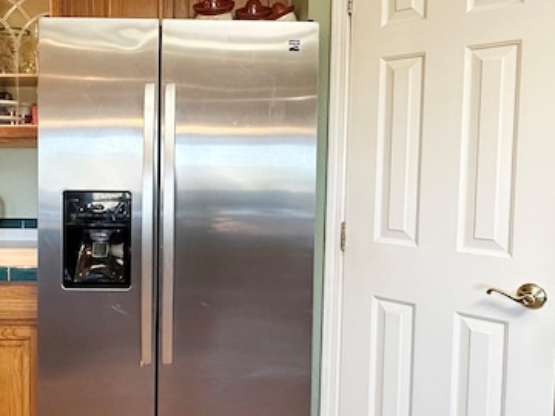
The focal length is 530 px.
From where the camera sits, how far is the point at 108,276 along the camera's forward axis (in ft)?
5.72

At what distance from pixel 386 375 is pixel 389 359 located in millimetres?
54

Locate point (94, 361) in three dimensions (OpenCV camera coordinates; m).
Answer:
(-0.62, 0.52, 1.74)

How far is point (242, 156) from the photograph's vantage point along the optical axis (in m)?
1.76

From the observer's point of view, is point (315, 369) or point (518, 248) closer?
point (518, 248)

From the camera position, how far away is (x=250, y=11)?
188 cm

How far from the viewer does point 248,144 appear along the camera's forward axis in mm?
1756

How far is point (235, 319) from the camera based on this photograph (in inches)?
71.1

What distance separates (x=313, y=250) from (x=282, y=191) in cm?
23

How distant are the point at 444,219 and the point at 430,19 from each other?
0.61m

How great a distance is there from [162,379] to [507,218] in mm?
1183

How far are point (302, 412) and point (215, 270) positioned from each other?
580mm

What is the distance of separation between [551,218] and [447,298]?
0.36 meters

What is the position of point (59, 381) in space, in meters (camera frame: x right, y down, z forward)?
(-0.74, 0.59, 1.73)

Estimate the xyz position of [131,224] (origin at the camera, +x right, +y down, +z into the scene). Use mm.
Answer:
(-486, 54, 1703)

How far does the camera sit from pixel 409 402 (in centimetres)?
181

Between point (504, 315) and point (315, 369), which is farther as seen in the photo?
point (315, 369)

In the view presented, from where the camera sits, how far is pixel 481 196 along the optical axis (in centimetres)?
164

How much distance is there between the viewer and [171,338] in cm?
176

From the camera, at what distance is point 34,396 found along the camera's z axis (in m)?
1.91
